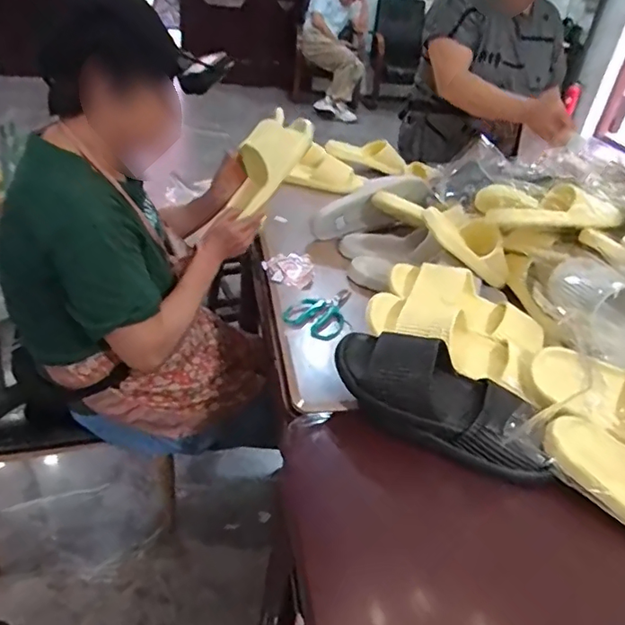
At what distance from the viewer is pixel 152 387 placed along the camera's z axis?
3.210 feet

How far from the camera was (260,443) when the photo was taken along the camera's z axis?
127.3cm

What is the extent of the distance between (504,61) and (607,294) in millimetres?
914

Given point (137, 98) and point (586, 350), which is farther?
point (137, 98)

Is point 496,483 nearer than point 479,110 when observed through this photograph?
Yes

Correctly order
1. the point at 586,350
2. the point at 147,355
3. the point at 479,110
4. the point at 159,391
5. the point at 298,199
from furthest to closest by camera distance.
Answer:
the point at 479,110
the point at 298,199
the point at 159,391
the point at 147,355
the point at 586,350

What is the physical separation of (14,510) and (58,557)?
7.10 inches

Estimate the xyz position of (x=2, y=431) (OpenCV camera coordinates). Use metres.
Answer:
(-0.629, 0.241, 1.053)

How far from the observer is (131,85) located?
2.628 feet

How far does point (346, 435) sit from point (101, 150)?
624mm

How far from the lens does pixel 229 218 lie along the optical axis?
94.7 cm

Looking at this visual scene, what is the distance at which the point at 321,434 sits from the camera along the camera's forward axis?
66.8 cm

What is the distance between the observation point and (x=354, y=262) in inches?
38.61

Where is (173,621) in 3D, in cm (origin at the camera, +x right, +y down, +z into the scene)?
(-33.0, 73.6, 123.1)

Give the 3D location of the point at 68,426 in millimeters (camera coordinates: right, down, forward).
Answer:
(-488, 229, 1038)

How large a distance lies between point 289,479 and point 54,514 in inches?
37.23

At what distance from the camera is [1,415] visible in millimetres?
1057

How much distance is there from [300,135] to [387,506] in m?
0.66

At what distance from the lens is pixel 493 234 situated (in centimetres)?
90.6

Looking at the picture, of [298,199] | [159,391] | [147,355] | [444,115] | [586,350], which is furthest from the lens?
[444,115]

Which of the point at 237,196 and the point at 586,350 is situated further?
the point at 237,196

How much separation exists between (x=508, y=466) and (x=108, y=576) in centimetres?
107.2

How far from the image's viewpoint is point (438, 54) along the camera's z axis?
1.43m
